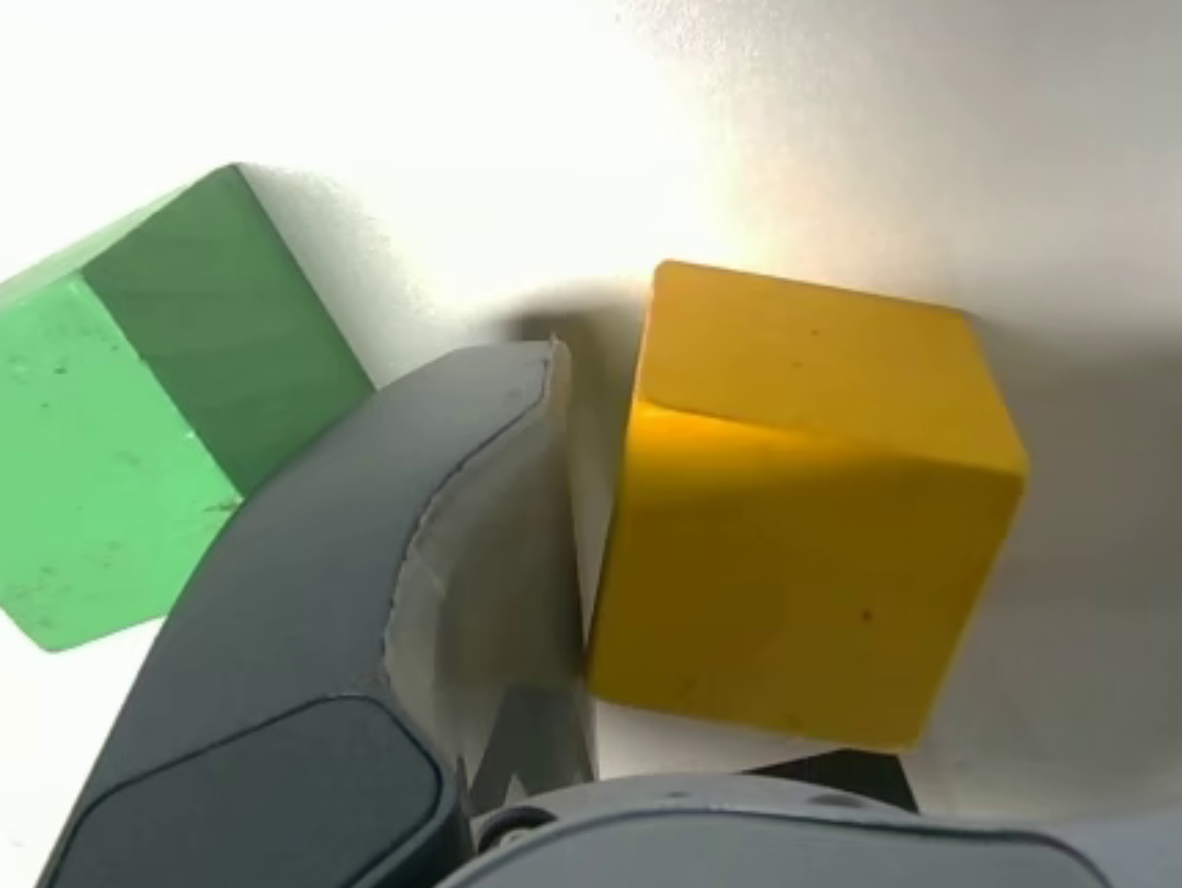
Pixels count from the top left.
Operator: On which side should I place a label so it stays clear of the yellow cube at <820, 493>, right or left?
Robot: left
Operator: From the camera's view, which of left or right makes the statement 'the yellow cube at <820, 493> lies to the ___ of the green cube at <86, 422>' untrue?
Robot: left
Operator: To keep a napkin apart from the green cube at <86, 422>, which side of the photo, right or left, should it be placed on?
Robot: right
